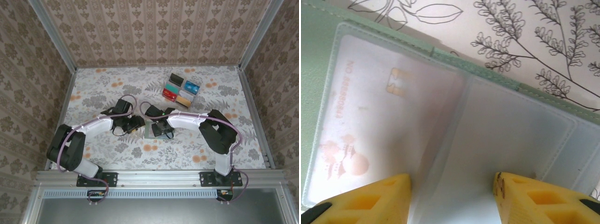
- camera range to pixel 369,217: 56 millimetres
- camera range to the pocketed card at 371,121: 85 millimetres
- camera range to pixel 414,128: 86 millimetres
- camera range to pixel 464,71: 83 millimetres
